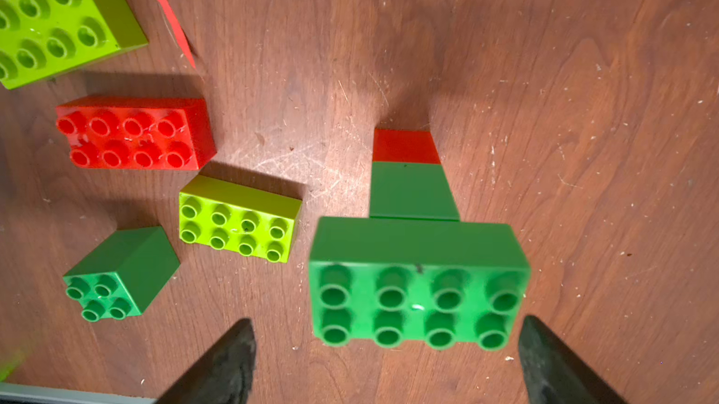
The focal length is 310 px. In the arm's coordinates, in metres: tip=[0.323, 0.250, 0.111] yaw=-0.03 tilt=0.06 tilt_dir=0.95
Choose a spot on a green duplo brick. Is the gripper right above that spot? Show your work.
Green duplo brick: pixel (416, 271)
Going straight down, the gripper lands at: (391, 335)
Offset right in the image ≈ 0.006 m
Offset up in the image ≈ 0.026 m
Image right, in the arm's axes = (cos(yaw), sin(yaw)) = (cos(-0.03), sin(-0.03)) = (1.000, -0.030)
Image up, in the arm's axes = (-sin(yaw), cos(yaw)) = (0.030, 1.000)
Move = offset right * image right + offset up * image up = 0.006 * (1.000, -0.030) + 0.026 * (0.030, 1.000) = (0.007, 0.026) m
New position = tip + move = (0.323, 0.250) + (0.007, 0.026) = (0.330, 0.276) m
Distance to move = sqrt(0.007^2 + 0.026^2) = 0.027 m
Lined up (within 0.02 m)? 0.027 >= 0.02, so no
